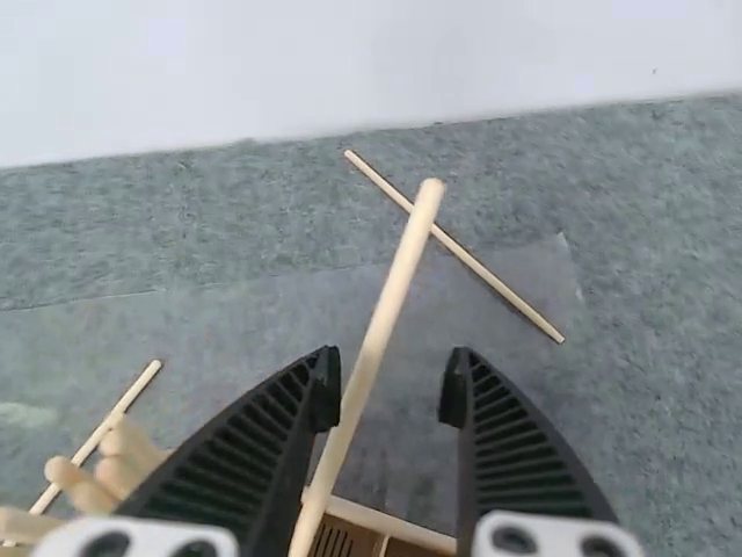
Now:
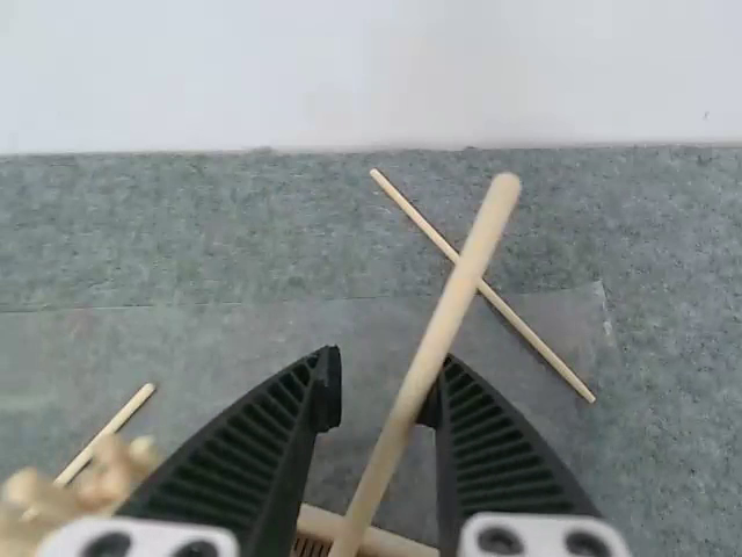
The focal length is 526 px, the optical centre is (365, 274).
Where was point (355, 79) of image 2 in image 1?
[321, 67]
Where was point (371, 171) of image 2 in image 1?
[346, 152]
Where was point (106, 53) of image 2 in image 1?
[92, 64]
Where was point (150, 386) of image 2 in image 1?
[157, 363]
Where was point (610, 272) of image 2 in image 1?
[574, 224]
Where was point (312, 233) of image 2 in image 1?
[295, 214]
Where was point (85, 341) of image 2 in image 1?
[96, 328]
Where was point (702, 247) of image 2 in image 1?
[659, 195]
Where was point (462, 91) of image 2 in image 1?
[421, 69]
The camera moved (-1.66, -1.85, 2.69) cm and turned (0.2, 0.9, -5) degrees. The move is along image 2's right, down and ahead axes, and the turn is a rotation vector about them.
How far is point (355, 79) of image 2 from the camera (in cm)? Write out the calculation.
In image 1: (321, 67)
Lens distortion: small
Corrected for the turn = (321, 67) rotated by (-0.2, -0.9, 5) degrees = (331, 65)
Disparity in x = 331 - 355 = -24 px
Pixels from centre = 331 - 365 = -34 px
Depth = (focal length × move right - pixels from centre × move ahead) / disparity = (526 × (-1.66) - (-34) × 2.69) / (-24) = (-873.16 - (-91.46)) / (-24) = -781.7 / (-24) = 32.6 cm
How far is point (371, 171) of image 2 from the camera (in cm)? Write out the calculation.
In image 1: (346, 152)
Lens distortion: small
Corrected for the turn = (346, 152) rotated by (-0.2, -0.9, 5) degrees = (348, 152)
Disparity in x = 348 - 371 = -23 px
Pixels from centre = 348 - 365 = -17 px
Depth = (focal length × move right - pixels from centre × move ahead) / disparity = (526 × (-1.66) - (-17) × 2.69) / (-23) = (-873.16 - (-45.73)) / (-23) = -827.43 / (-23) = 36.0 cm
